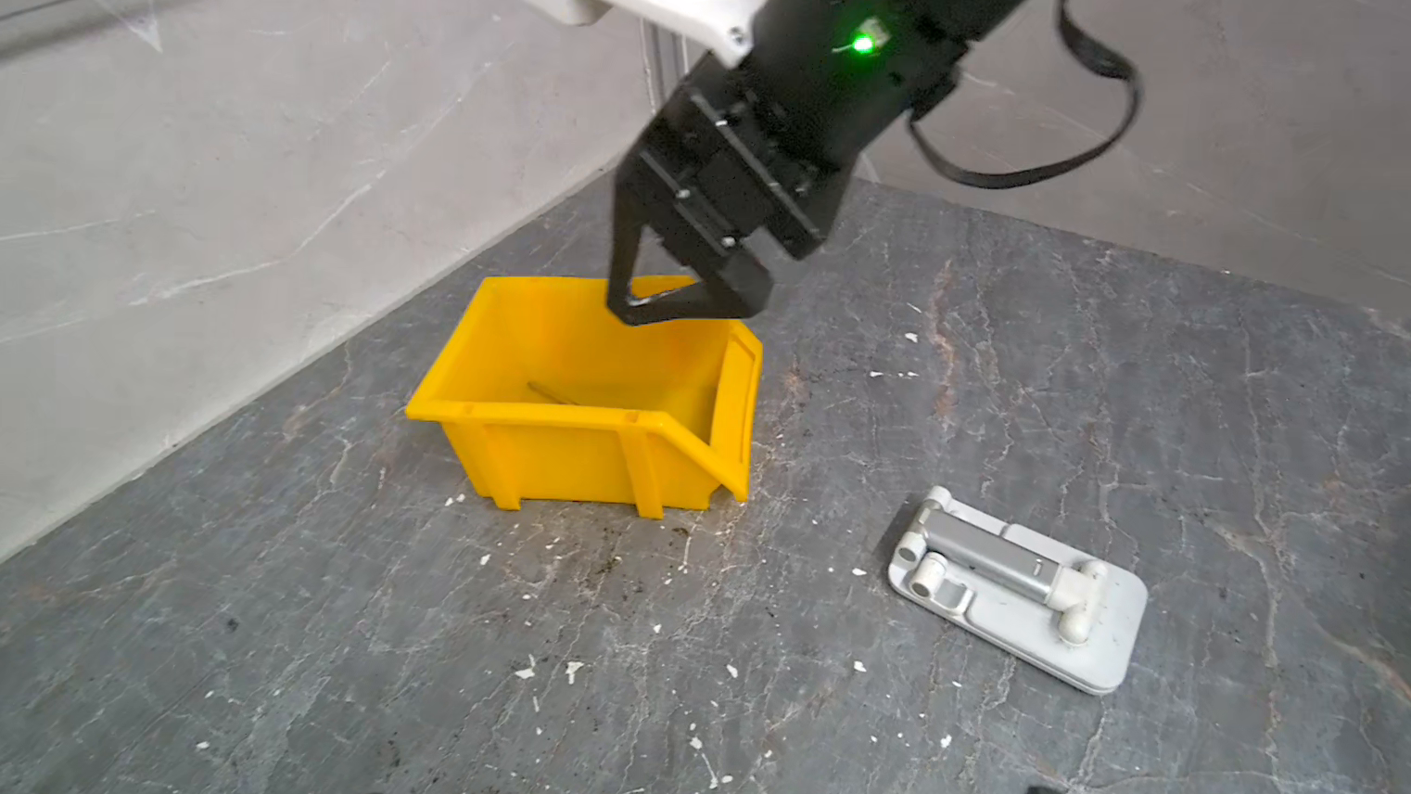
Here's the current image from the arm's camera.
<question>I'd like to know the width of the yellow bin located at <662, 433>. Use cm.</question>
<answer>about 13.0 centimeters</answer>
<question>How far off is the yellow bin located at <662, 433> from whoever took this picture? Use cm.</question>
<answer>about 30.9 centimeters</answer>
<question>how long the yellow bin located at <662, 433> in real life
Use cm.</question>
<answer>about 18.8 centimeters</answer>
